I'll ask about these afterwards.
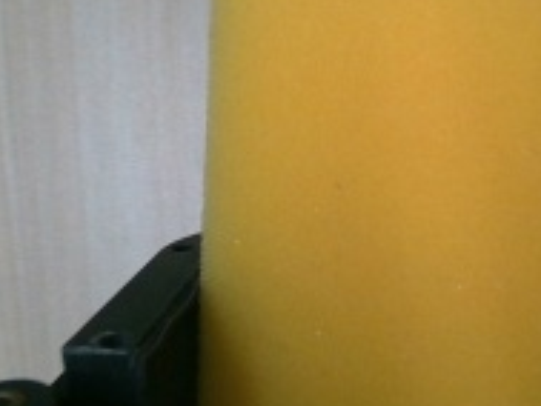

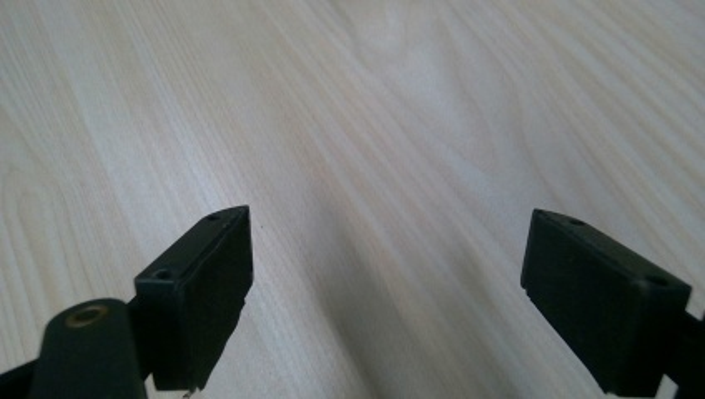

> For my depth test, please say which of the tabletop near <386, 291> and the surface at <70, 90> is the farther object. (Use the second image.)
surface at <70, 90>
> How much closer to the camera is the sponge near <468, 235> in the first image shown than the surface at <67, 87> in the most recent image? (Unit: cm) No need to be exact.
10
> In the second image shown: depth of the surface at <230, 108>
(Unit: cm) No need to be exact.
15
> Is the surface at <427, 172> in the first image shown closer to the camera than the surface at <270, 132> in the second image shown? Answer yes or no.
Yes
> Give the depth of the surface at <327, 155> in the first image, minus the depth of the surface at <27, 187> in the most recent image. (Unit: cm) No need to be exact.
-8
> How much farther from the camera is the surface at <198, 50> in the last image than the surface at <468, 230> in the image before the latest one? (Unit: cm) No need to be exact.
9
